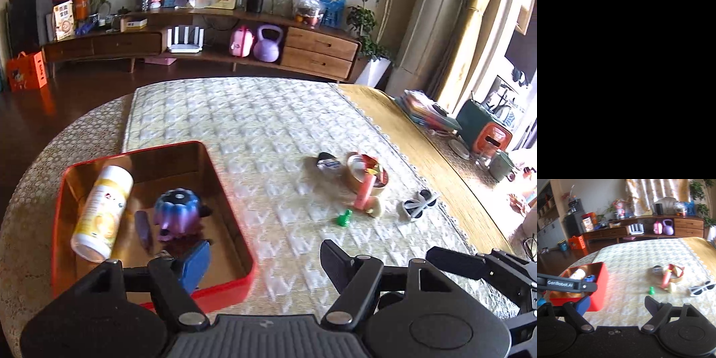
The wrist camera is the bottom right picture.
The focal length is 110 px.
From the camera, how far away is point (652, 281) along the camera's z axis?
34.2 centimetres

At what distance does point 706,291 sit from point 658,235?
1536mm

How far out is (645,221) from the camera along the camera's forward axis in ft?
6.118

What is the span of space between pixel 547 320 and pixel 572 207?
2.826 metres

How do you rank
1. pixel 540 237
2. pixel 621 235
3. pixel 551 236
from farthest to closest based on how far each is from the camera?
pixel 540 237, pixel 551 236, pixel 621 235

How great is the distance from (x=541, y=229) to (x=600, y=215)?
2830 millimetres

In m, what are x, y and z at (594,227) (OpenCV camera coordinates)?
(-0.684, -0.917, 2.133)

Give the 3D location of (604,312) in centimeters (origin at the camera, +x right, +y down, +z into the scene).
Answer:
(-6.2, 12.4, 27.1)

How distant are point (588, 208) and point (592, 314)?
8.351 feet

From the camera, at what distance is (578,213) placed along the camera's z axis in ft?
6.723

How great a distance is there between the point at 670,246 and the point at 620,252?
0.911ft

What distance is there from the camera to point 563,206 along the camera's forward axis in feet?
7.100

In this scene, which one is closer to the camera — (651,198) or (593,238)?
(651,198)

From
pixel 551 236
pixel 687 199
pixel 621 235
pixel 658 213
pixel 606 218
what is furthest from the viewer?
pixel 551 236

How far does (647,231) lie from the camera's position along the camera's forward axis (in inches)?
73.13

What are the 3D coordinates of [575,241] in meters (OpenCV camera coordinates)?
(-1.182, -0.662, 2.214)

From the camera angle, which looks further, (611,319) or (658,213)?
(658,213)

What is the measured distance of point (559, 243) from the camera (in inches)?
95.76

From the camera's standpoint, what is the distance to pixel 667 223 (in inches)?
58.86

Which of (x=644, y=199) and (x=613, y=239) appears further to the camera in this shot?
(x=613, y=239)

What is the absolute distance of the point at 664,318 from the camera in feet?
0.215

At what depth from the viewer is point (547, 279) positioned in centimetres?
10.2

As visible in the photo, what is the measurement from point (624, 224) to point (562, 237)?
74.53 inches
